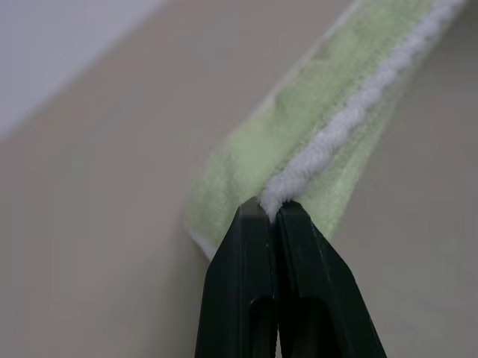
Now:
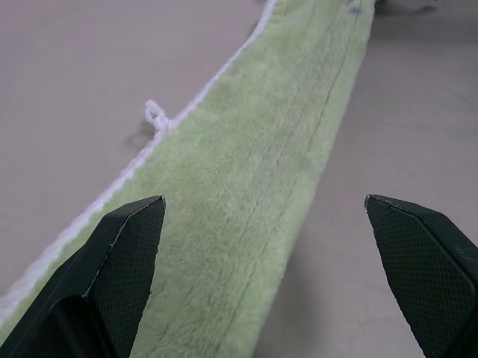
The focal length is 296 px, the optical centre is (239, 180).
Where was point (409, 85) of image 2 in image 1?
out of view
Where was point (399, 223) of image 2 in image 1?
on the gripper
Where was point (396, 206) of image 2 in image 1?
on the gripper
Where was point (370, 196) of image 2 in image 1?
on the gripper
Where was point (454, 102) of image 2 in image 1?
out of view
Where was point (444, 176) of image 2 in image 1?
out of view
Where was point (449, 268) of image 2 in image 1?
on the gripper
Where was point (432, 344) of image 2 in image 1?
on the gripper
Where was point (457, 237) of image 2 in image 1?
on the gripper
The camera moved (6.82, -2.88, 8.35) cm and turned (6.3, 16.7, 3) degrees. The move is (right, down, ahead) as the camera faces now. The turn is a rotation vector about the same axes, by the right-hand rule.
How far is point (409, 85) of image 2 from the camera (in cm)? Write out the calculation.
In image 1: out of view, so can't triangulate
Depth by eye ≈ 21.8 cm
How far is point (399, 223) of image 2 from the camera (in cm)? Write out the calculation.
In image 1: it moves with the camera, so can't triangulate
Depth by eye ≈ 8.2 cm
